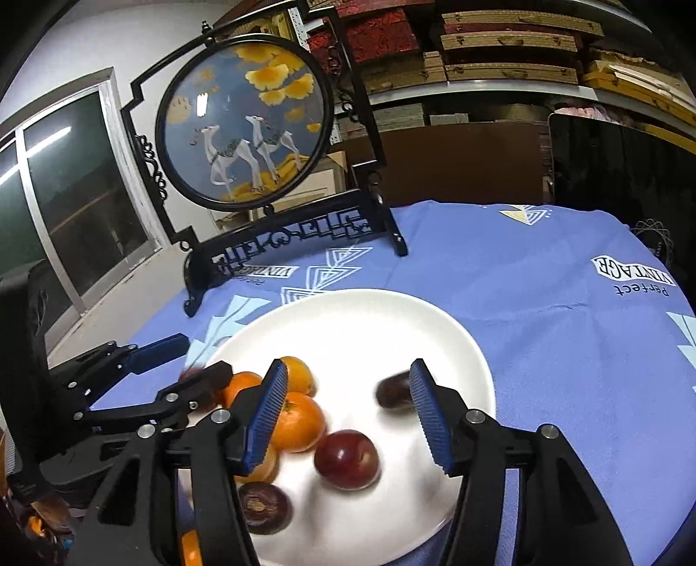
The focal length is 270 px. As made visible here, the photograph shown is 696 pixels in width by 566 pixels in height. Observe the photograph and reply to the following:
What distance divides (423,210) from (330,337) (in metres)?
0.350

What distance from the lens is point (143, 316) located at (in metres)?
1.018

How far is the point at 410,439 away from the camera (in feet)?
0.539

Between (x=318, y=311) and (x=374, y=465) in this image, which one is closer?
(x=374, y=465)

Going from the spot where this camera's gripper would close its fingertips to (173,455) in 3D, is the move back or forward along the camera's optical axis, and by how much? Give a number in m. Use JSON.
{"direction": "back", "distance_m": 0.070}

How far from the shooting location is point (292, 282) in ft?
1.325

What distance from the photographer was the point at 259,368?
25.6 centimetres

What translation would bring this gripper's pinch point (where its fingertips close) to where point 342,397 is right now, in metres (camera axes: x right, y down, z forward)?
(-0.007, 0.047, 0.082)

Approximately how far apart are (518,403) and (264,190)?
0.429 meters

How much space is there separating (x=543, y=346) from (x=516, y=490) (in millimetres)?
128

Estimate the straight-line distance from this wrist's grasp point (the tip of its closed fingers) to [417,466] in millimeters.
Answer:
88

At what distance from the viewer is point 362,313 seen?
27.0 cm

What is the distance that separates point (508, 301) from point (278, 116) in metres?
0.395

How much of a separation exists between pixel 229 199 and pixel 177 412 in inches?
14.79

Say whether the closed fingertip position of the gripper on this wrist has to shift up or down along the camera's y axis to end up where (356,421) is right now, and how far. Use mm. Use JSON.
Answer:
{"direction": "down", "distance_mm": 59}

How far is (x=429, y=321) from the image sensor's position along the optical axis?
0.735 feet

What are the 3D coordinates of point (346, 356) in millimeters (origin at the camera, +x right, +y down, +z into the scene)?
(-3, 56, 245)

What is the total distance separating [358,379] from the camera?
0.221 m

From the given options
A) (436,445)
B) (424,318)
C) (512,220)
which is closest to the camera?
(436,445)

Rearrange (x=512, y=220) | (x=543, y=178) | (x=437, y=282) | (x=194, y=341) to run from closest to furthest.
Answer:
1. (x=437, y=282)
2. (x=194, y=341)
3. (x=512, y=220)
4. (x=543, y=178)

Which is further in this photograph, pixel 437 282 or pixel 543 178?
pixel 543 178

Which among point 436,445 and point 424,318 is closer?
point 436,445

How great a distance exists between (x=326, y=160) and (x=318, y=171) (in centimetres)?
7.0

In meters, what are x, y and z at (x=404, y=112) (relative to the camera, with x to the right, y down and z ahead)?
(0.223, -0.753, 0.898)

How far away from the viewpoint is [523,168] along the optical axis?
749mm

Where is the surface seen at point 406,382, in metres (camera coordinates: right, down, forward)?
(0.035, 0.053, 0.159)

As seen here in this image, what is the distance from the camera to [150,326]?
1.378 ft
